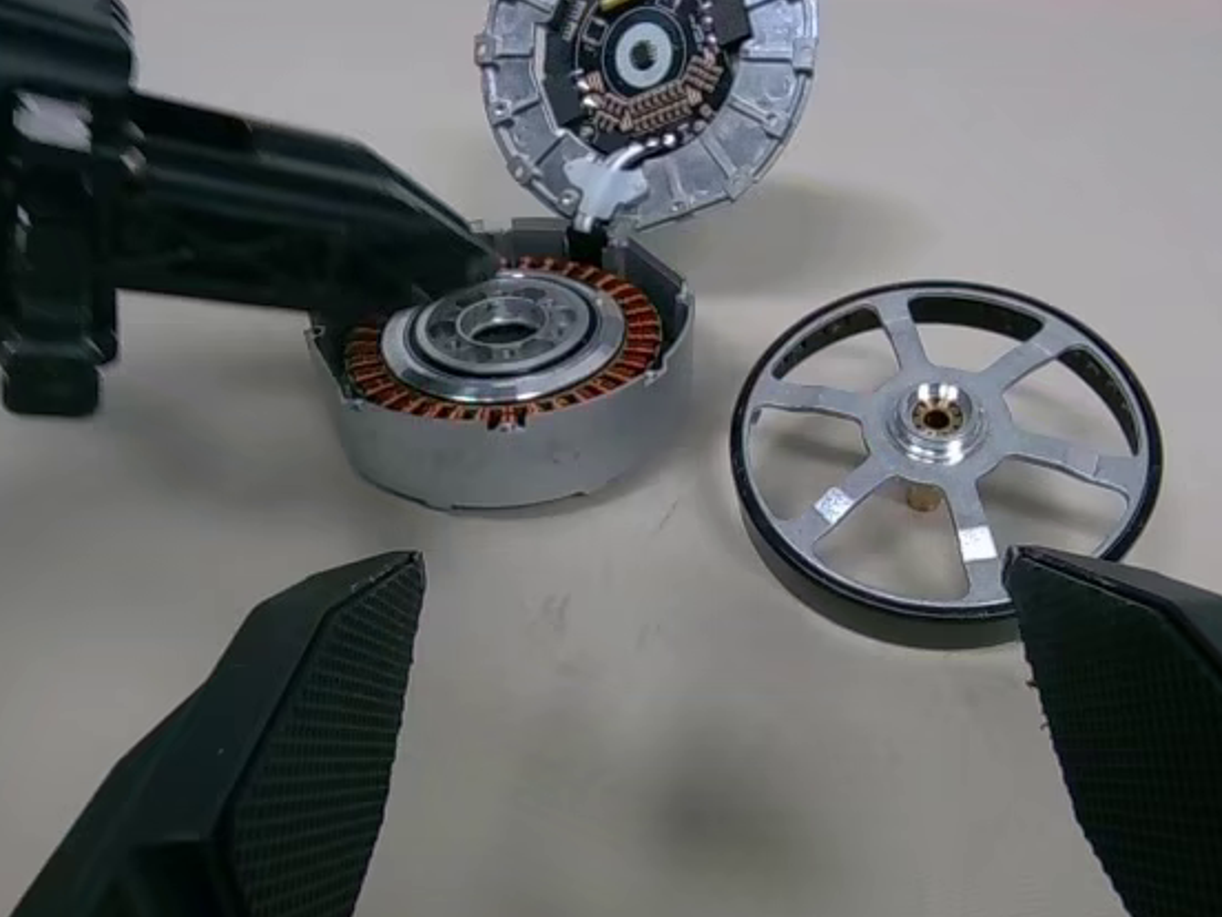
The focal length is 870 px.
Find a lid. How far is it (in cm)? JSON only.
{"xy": [647, 78], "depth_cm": 23.1}
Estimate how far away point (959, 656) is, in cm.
16.4
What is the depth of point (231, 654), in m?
0.069
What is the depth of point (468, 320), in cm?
21.7
